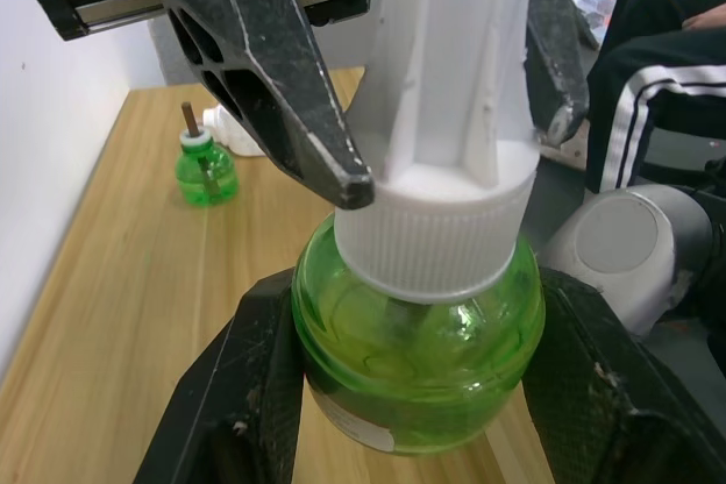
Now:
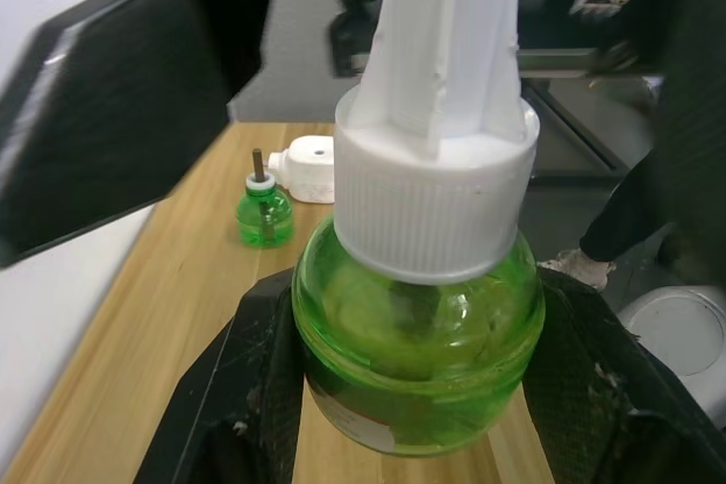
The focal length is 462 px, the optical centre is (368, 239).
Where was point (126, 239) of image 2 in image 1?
[63, 215]
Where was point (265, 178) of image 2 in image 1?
[200, 133]
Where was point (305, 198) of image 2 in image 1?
[246, 152]
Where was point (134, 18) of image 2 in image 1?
out of view
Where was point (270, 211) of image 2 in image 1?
[210, 166]
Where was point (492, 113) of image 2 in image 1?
moved
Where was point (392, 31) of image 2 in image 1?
moved
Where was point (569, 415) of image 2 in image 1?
on the gripper
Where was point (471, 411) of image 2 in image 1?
on the gripper
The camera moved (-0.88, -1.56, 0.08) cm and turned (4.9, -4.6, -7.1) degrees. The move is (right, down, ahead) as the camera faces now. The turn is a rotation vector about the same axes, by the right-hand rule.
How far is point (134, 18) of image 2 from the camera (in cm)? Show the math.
Same point in image 1: out of view, so can't triangulate
Estimated depth ≈ 5.7 cm
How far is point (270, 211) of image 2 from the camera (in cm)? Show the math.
Same point in image 1: (210, 166)
Lens distortion: small
Without the rotation = (210, 166) rotated by (-4.9, 4.6, 7.1) degrees = (259, 191)
Shift in y = 191 − 211 = -20 px
Pixels from centre = 191 − 239 = -48 px
Depth = (focal length × move down − pixels from centre × move ahead) / shift = (462 × (-1.56) − (-48) × 0.08) / (-20) = (-720.72 − (-3.84)) / (-20) = -716.88 / (-20) = 35.8 cm
